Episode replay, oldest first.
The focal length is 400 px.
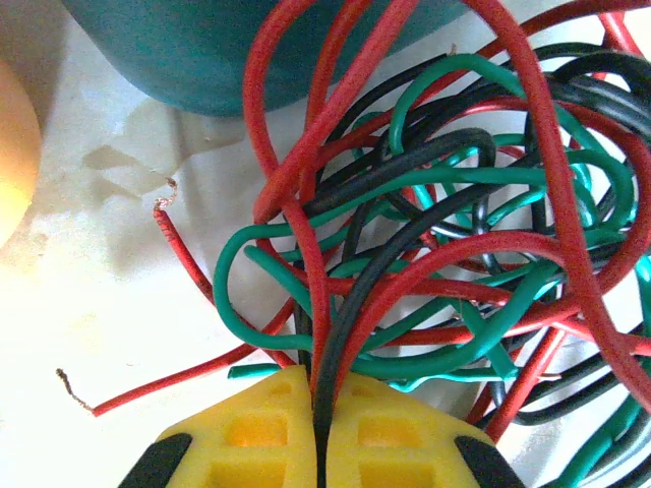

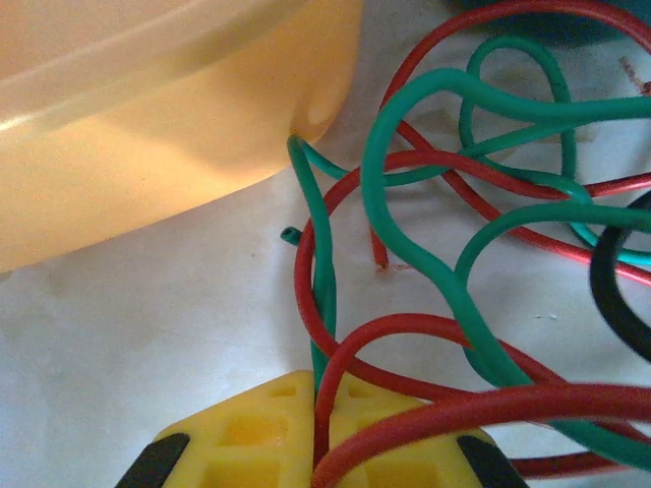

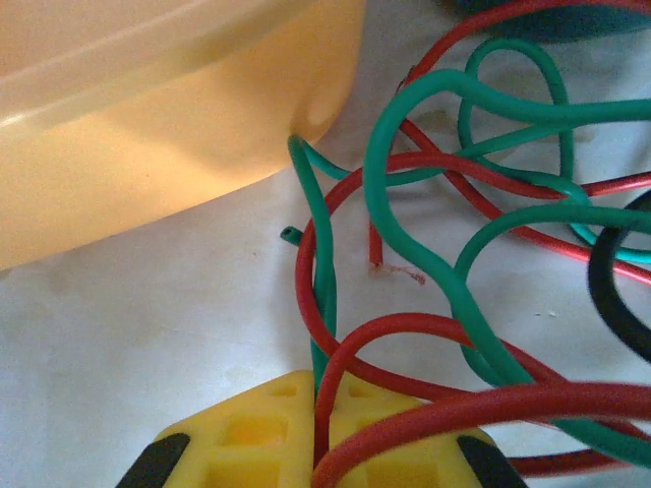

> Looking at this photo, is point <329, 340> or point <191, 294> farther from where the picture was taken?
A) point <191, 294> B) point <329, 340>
A)
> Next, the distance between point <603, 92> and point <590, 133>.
1.4cm
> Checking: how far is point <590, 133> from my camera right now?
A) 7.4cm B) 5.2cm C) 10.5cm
C)
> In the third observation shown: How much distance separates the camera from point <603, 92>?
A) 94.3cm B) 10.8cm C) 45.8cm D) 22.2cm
B)
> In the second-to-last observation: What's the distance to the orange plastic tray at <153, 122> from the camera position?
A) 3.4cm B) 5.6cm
B)
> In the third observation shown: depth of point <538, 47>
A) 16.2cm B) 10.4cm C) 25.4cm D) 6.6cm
B)
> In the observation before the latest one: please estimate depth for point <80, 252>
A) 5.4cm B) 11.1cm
B)
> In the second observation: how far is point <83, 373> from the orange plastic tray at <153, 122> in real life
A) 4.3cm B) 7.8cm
B)
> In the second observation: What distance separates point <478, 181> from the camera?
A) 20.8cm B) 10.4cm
B)
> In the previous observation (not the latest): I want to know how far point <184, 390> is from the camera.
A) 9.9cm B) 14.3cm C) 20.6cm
A)
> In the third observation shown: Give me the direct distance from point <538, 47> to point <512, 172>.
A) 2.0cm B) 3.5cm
B)
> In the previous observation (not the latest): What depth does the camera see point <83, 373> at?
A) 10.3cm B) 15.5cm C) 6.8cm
A)
